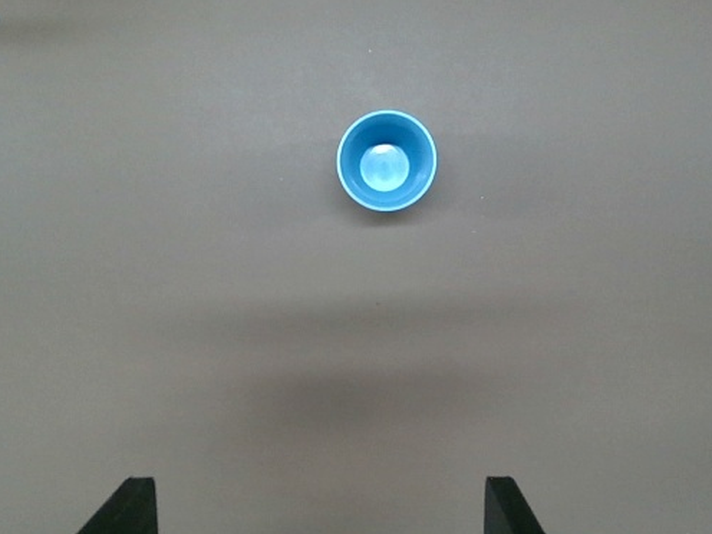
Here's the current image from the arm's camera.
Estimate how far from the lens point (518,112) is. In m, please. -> 0.538 m
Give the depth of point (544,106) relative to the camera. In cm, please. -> 53.6 cm
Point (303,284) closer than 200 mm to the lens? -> no
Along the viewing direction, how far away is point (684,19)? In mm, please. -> 520 mm
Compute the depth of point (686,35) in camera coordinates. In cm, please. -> 52.2 cm
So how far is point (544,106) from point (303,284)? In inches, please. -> 11.6 in
